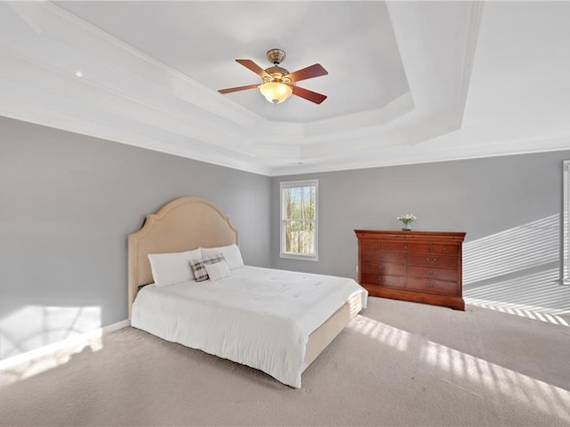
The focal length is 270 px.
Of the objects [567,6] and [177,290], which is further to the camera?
[177,290]

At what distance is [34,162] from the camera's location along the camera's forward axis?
2.60m

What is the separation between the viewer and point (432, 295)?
4.22 meters

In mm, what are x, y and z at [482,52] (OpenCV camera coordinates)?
(1237, -1014, 1768)

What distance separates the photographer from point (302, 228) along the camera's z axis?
5.92 metres

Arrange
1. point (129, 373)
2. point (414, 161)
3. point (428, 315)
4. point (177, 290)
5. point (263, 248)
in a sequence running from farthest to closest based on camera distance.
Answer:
point (263, 248), point (414, 161), point (428, 315), point (177, 290), point (129, 373)

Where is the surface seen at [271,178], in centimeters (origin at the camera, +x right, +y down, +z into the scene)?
(-32, -78, 620)

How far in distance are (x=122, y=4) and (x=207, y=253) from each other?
304 cm

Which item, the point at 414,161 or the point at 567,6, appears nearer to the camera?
the point at 567,6

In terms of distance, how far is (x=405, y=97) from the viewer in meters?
3.19

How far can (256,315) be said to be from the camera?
2.44 metres

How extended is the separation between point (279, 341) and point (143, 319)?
1.86 meters

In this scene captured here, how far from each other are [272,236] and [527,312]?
174 inches

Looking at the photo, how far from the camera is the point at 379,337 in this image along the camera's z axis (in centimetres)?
314

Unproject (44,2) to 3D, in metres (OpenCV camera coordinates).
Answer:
(-1.55, -1.36, 1.70)

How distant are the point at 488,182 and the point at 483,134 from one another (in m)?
1.01

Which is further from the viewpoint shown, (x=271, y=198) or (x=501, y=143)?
(x=271, y=198)

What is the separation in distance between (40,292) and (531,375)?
4574 millimetres

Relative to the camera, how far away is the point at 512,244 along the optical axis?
4107 mm

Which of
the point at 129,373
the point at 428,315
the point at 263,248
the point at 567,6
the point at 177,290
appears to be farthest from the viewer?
the point at 263,248

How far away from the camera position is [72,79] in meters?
2.38

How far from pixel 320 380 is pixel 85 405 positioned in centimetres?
180

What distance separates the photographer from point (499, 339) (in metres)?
3.11
